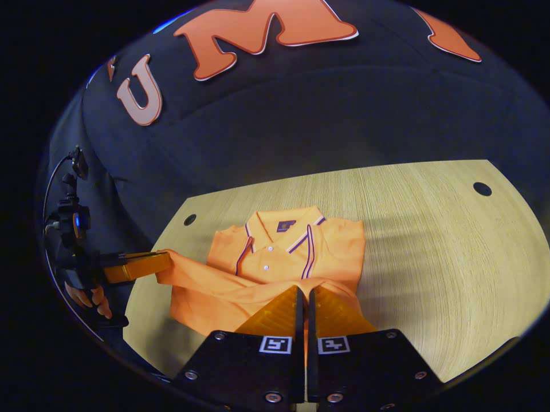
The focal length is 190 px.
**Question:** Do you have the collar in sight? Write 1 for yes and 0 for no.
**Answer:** 1

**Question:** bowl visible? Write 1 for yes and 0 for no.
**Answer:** 0

